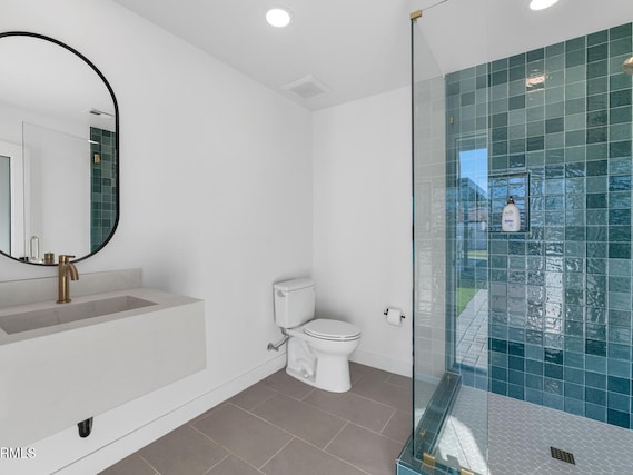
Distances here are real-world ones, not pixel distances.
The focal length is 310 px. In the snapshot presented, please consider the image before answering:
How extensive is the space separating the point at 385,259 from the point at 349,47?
167 centimetres

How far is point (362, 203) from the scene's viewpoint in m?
2.88

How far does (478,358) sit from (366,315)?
3.36ft

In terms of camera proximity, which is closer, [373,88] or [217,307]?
[217,307]

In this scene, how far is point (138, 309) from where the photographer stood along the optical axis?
49.3 inches

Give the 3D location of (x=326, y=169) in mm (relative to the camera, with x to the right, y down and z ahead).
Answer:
(96, -672, 3073)

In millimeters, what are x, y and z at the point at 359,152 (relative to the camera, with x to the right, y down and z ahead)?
(399, -783, 2878)

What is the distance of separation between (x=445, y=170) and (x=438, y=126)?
0.25 metres

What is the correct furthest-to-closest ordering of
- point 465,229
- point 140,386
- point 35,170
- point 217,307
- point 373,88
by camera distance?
point 373,88
point 217,307
point 465,229
point 35,170
point 140,386

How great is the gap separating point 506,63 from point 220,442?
10.4 ft

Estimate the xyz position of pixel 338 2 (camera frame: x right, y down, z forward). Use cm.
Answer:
(12, -126, 167)

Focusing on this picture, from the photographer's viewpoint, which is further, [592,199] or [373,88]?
[373,88]

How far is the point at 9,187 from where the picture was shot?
4.33ft

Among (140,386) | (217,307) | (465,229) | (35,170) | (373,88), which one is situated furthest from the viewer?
(373,88)

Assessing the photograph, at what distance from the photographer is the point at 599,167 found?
78.8 inches

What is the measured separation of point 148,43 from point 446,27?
1680 millimetres

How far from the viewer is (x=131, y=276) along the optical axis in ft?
5.55

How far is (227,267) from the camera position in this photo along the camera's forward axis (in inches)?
89.5

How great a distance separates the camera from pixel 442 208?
1741mm

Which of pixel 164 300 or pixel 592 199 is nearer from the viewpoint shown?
pixel 164 300

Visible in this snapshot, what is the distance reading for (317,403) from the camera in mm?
2207

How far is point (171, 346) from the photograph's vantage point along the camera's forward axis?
128 centimetres

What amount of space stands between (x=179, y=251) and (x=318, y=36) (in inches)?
63.7
